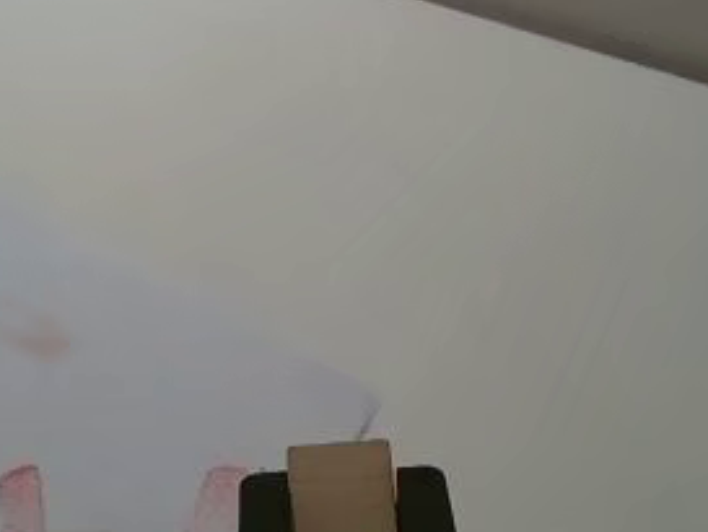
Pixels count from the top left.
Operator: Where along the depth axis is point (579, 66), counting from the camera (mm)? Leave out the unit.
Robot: 395
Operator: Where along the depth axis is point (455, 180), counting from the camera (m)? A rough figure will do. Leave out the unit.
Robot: 0.36
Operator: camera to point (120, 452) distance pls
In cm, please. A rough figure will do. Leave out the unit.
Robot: 29
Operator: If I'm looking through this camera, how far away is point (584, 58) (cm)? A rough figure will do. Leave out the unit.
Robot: 40
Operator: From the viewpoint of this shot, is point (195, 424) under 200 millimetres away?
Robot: no
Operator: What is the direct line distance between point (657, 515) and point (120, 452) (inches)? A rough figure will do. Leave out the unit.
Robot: 6
